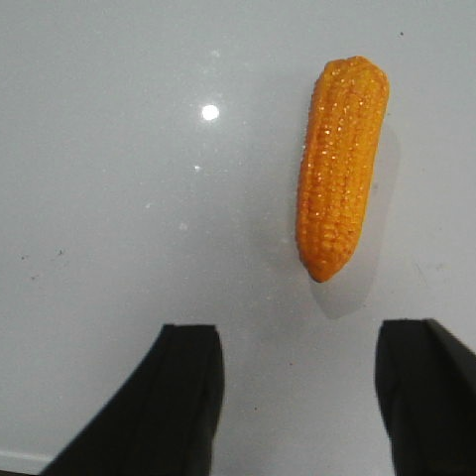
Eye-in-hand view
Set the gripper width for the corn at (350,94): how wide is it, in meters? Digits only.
0.041
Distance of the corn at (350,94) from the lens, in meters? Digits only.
0.281
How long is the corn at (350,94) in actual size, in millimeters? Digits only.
134
